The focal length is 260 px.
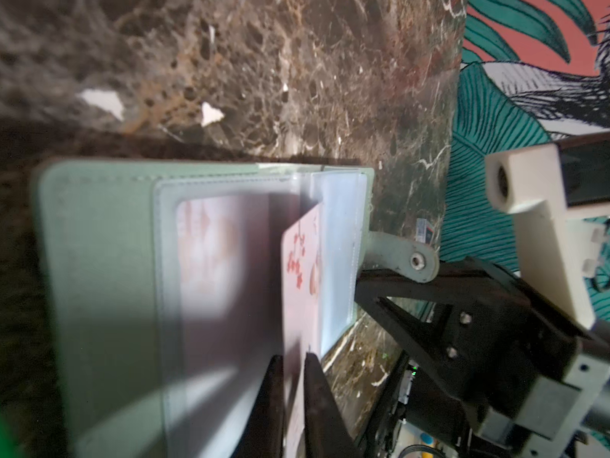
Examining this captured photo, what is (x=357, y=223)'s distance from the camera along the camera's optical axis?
0.535 feet

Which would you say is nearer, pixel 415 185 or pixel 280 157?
pixel 280 157

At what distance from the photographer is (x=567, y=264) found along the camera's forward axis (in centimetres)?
13.0

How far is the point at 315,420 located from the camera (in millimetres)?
66

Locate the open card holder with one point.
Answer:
[100, 257]

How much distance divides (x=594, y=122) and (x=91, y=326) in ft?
2.014

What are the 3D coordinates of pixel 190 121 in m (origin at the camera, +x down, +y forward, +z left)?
(-0.030, 0.074, 0.034)

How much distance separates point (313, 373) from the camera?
82 millimetres

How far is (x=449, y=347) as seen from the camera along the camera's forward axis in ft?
0.513

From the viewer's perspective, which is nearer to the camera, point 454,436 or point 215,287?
point 215,287

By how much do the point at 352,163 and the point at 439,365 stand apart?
0.123 meters

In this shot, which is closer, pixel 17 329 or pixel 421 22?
pixel 17 329

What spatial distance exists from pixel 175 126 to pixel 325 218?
8.1cm

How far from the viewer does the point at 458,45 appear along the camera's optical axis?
1.238 feet

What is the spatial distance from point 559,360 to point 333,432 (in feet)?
0.392

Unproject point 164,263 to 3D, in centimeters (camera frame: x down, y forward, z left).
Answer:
(0.9, 6.8, 3.8)

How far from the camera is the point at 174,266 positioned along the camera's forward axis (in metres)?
0.070

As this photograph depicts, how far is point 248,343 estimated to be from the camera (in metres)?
0.101
